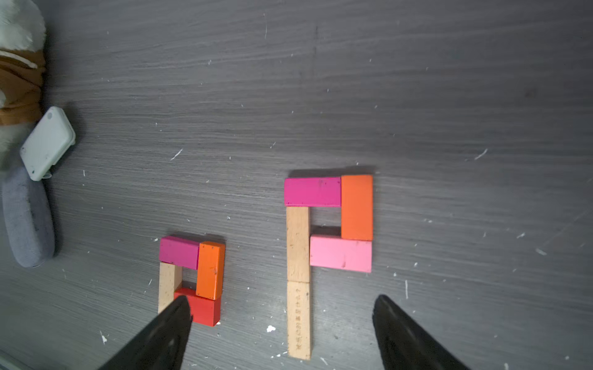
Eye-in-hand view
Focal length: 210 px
Prompt: How far should the end effector advance along its axis to be level with the orange block at (357, 185), in cm?
Response: 12.0 centimeters.

Prompt: Is the magenta block at (178, 253) inside 50 centimeters of the manipulator's finger tips? (yes/no)
Response: Yes.

Prompt: Does the end effector have to travel left to line up with the light pink block at (334, 252)? (yes/no)
Response: No.

Prompt: Left or right of the claw is the orange block at (357, 185)?
Response: Right.

Prompt: The light pink block at (334, 252) — depth, in cm?
Response: 20.9 centimeters.

